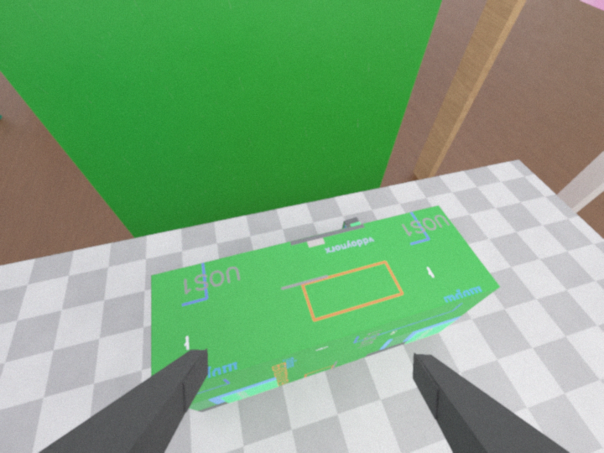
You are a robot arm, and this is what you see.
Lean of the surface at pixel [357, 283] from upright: 90 deg
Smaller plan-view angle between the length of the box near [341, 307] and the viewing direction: 72 deg
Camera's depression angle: 54 deg
